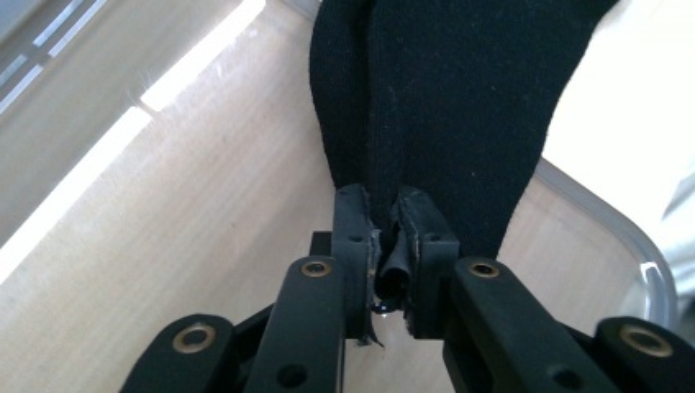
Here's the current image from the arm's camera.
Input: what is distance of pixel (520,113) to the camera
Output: 13.2 cm
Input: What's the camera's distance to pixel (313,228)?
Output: 12.0 cm
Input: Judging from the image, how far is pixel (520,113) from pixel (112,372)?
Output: 16.0 cm
